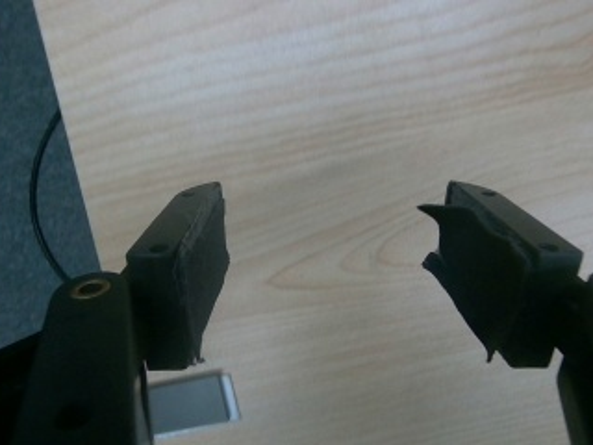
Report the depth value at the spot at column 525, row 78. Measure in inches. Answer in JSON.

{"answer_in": 6.3}

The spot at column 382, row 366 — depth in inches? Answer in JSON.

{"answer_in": 6.6}

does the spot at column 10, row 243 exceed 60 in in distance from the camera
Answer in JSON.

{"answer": false}

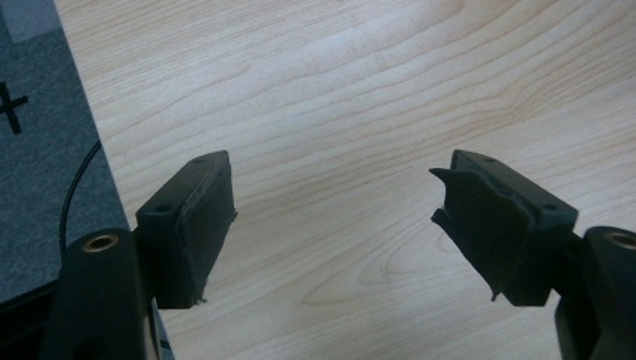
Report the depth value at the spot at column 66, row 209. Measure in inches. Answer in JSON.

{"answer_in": 33.0}

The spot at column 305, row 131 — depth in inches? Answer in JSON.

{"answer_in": 7.0}

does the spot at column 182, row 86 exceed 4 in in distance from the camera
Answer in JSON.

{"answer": true}

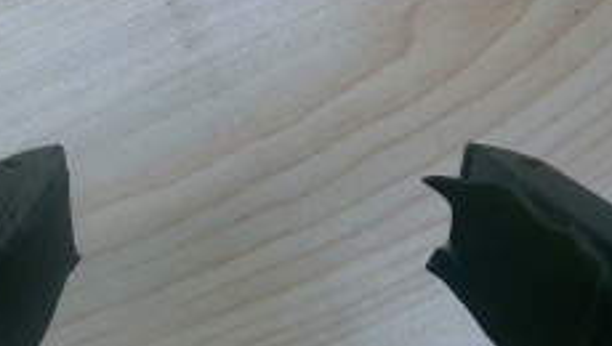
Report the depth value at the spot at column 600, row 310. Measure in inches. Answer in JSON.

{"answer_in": 3.1}

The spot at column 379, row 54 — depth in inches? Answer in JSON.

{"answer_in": 7.5}

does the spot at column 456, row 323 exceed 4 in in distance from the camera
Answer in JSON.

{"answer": true}

